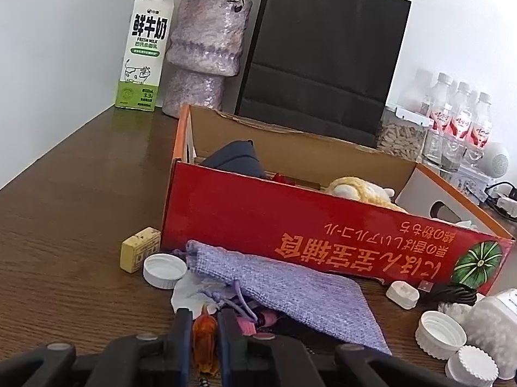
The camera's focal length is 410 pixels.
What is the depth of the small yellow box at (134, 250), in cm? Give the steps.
True span ≈ 3.7 cm
Opposite edges: (119, 266), (157, 229)
Apparent span = √((157 − 119)² + (266 − 229)²) = 53 px
Distance = focal length × true span / apparent span = 410 × 3.7 / 53 = 28.6 cm
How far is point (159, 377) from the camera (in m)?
0.089
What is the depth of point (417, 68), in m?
0.732
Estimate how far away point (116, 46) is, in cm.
75.3
